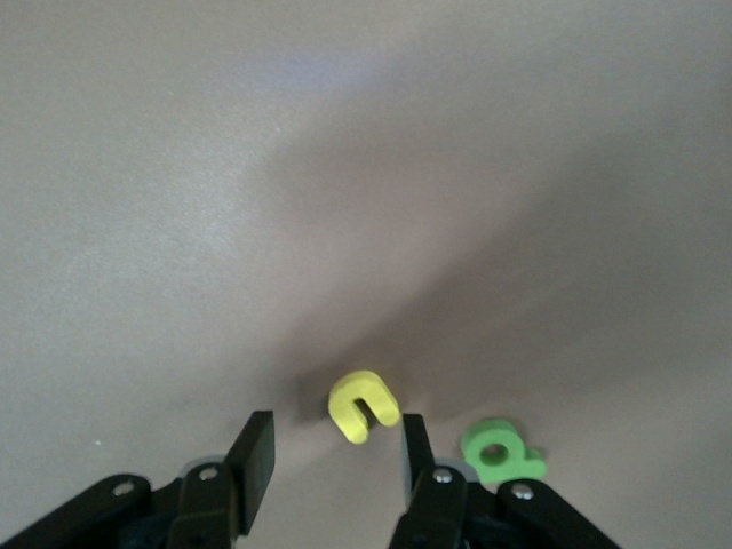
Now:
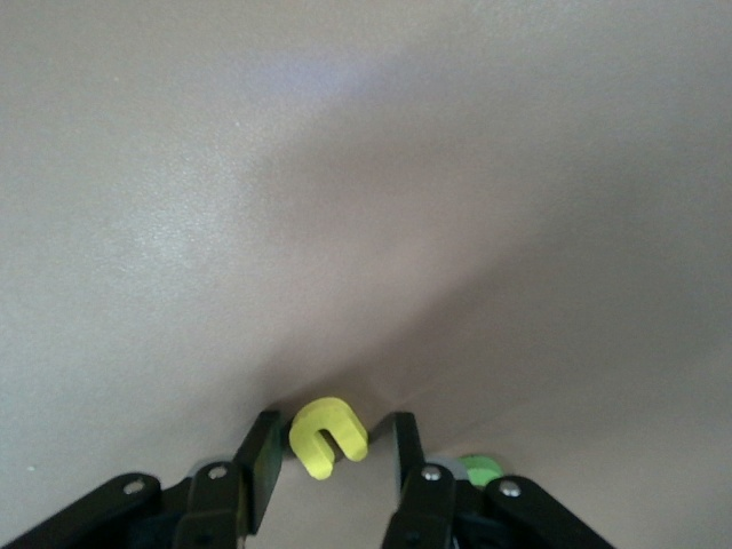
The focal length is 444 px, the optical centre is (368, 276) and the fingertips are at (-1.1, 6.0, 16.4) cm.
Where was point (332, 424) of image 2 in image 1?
[366, 394]
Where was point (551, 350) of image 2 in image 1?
[556, 319]
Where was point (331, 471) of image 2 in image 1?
[367, 436]
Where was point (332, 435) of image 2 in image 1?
[367, 404]
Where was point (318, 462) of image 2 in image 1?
[355, 429]
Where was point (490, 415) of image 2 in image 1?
[504, 381]
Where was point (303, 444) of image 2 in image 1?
[341, 412]
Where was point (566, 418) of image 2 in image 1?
[574, 380]
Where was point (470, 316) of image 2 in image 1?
[479, 290]
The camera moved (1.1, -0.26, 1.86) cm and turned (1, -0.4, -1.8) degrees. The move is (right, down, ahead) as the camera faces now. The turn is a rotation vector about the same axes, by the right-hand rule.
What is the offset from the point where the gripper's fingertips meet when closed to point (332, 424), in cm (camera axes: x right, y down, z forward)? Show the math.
Same point in image 1: (366, 394)
Lens distortion: small
Corrected for the turn = (366, 394) rotated by (-1, 0.4, 1.8) degrees = (365, 402)
Parallax in x = 365 - 332 = 33 px
Pixels from centre = 365 - 368 = -3 px
Depth = (focal length * move right - pixels from centre * move ahead) / parallax = (444 * 1.1 - (-3) * 1.86) / 33 = (488.4 - (-5.58)) / 33 = 493.98 / 33 = 15.0 cm
Right of the camera = (x - centre x) * depth / focal length = (332 - 368) * 15.0 / 444 = -1.2 cm
Down from the camera = (y - centre y) * depth / focal length = (424 - 276) * 15.0 / 444 = 5.0 cm
From the fingertips = (right, down, depth) - fingertips = (-1.2, 5.0, 15.0) - (-1.1, 6.0, 16.4) = (-0.1, -1.0, -1.4) cm
Between the fingers? maybe
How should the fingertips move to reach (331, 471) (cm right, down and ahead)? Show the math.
Same point in image 1: (367, 436)
Lens distortion: small
Corrected for the turn = (367, 436) rotated by (-1, 0.4, 1.8) degrees = (365, 445)
Parallax in x = 365 - 331 = 34 px
Pixels from centre = 365 - 368 = -3 px
Depth = (focal length * move right - pixels from centre * move ahead) / parallax = (444 * 1.1 - (-3) * 1.86) / 34 = (488.4 - (-5.58)) / 34 = 493.98 / 34 = 14.5 cm
Right of the camera = (x - centre x) * depth / focal length = (331 - 368) * 14.5 / 444 = -1.2 cm
Down from the camera = (y - centre y) * depth / focal length = (471 - 276) * 14.5 / 444 = 6.4 cm
From the fingertips = (right, down, depth) - fingertips = (-1.2, 6.4, 14.5) - (-1.1, 6.0, 16.4) = (-0.1, 0.4, -1.9) cm
Between the fingers? yes
